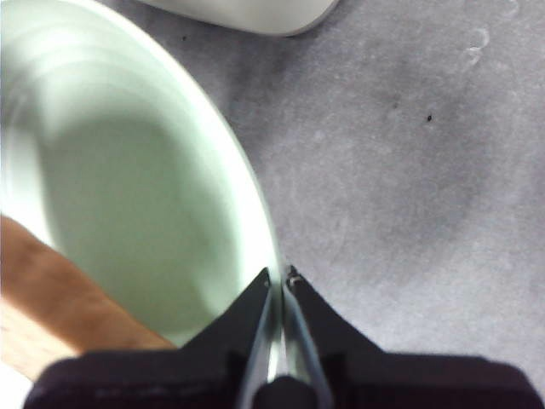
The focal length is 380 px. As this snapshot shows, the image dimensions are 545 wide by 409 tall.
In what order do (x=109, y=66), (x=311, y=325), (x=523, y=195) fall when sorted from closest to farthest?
(x=311, y=325)
(x=109, y=66)
(x=523, y=195)

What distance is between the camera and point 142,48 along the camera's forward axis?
14.2 cm

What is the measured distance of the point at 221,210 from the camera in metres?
0.158

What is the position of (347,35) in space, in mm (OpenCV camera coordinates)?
(50, -123, 282)

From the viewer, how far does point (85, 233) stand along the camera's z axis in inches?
7.45

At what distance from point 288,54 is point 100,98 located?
0.171 metres

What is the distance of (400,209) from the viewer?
10.28 inches

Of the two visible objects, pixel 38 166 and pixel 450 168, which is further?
pixel 450 168

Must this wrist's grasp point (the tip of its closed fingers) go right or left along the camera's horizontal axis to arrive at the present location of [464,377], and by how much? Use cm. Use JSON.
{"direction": "right", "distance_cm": 2.6}

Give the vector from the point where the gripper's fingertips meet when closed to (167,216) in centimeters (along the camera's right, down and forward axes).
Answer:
(-5.1, -2.0, 4.1)

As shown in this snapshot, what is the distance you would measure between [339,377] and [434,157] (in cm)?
22.2

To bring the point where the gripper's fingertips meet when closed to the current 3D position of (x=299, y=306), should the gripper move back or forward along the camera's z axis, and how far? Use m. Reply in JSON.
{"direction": "back", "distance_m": 0.034}

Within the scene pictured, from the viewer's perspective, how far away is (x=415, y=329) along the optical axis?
255 millimetres

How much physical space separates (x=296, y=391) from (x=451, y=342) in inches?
8.48

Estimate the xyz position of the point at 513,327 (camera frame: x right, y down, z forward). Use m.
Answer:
(0.143, 0.076, 0.234)

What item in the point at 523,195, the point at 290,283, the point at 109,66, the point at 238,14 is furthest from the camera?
the point at 238,14

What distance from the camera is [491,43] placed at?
0.807 ft

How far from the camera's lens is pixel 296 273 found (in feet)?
0.411

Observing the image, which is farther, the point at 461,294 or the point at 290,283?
the point at 461,294

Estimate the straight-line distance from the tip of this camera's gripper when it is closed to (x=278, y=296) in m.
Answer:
0.017

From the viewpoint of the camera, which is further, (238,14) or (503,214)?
(238,14)

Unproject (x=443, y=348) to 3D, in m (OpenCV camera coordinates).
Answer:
(0.106, 0.094, 0.249)

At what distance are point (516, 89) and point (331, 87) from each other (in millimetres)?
118

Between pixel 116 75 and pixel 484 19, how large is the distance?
0.749 ft

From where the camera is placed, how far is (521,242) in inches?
9.25

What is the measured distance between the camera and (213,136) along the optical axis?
14.0cm
